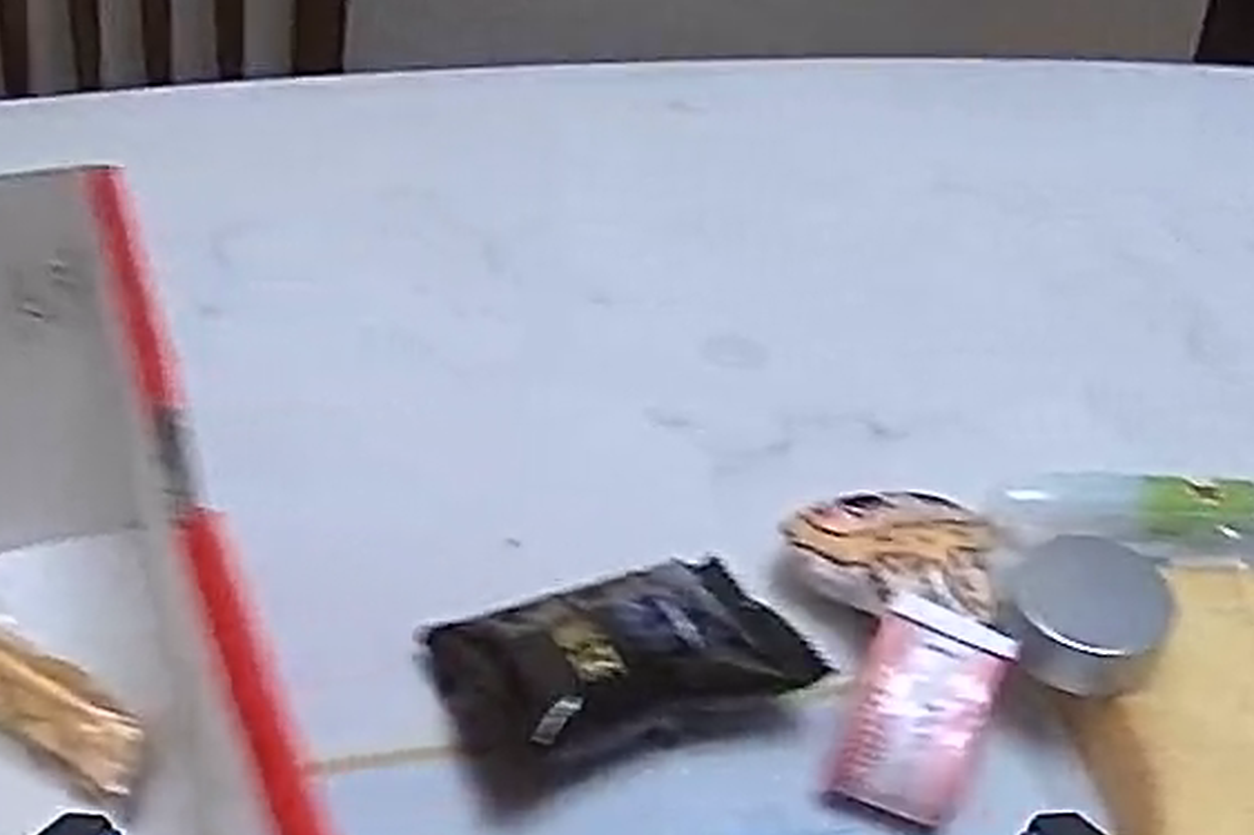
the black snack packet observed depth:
36cm
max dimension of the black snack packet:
8cm
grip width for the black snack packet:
4cm
